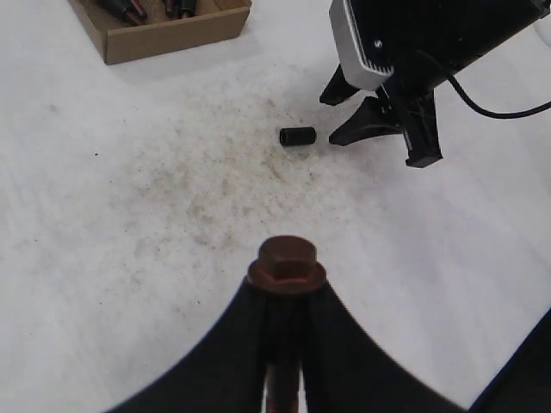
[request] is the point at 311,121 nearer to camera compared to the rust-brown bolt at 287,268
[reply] Nope.
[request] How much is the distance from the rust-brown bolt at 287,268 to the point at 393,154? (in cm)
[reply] ~39.5 centimeters
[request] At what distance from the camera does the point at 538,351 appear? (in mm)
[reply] 412 millimeters from the camera.
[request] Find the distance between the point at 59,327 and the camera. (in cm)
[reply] About 28.8 centimeters from the camera.
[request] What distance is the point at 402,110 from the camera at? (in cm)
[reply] Looks like 31.8 centimeters.
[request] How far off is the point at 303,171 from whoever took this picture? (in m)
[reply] Approximately 0.419 meters.
